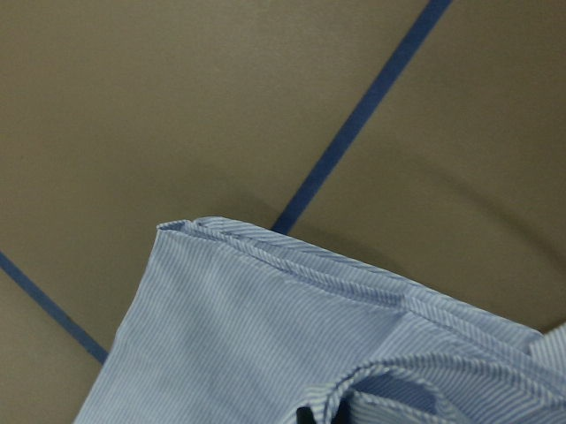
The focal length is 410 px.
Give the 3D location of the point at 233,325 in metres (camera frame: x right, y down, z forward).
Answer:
(-0.030, 0.068, 0.241)

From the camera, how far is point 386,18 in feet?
0.727

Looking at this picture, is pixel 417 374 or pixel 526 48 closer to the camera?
pixel 417 374

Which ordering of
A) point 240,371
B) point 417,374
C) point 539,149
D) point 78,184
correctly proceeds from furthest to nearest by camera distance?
point 78,184
point 240,371
point 539,149
point 417,374

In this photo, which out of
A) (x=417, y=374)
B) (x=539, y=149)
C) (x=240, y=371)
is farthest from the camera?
(x=240, y=371)

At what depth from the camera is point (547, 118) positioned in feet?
0.665

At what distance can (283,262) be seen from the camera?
0.233m

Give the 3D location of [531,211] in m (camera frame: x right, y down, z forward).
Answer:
(0.124, 0.000, 0.206)

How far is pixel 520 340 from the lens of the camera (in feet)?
0.645

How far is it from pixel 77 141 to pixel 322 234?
7.14 inches

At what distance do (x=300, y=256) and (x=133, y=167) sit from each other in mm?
127

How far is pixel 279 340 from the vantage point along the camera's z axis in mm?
233

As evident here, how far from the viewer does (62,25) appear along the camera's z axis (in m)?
0.283

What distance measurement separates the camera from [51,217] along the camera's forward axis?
0.288 meters

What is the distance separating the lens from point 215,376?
0.246 meters

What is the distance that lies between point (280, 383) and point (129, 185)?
157 millimetres

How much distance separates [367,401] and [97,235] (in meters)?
0.205

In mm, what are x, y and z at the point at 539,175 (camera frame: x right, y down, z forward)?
(128, -18, 204)

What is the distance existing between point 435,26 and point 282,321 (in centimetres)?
18.1

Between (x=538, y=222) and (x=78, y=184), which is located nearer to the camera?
(x=538, y=222)

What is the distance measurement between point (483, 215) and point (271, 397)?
0.503 feet

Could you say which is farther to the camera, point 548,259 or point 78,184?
point 78,184

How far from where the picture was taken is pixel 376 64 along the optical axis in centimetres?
22.4
